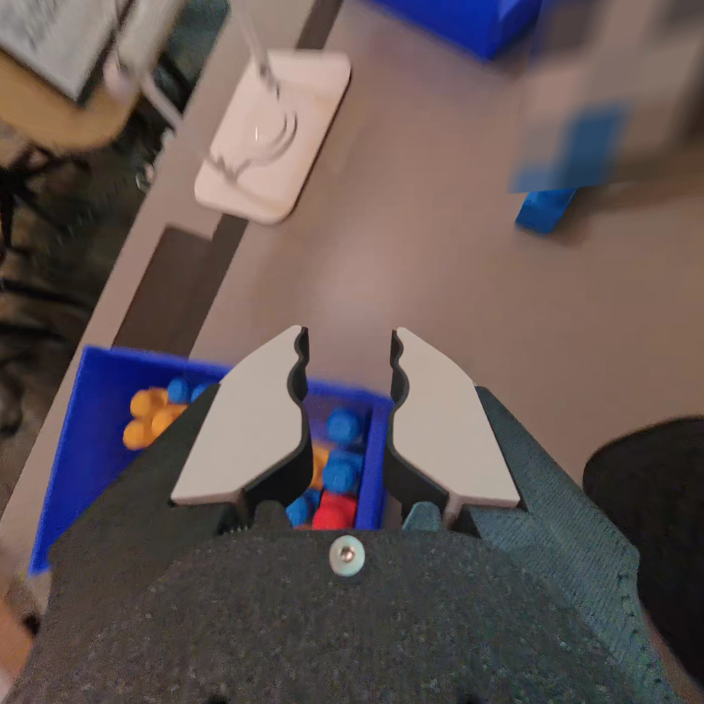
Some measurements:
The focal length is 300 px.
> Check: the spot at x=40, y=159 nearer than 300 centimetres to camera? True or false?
true
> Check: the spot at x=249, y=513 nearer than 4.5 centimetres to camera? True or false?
false
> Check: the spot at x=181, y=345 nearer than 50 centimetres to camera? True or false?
true
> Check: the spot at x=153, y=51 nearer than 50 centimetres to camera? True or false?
true
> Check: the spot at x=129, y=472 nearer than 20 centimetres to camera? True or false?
true
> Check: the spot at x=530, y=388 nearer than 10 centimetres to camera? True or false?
false
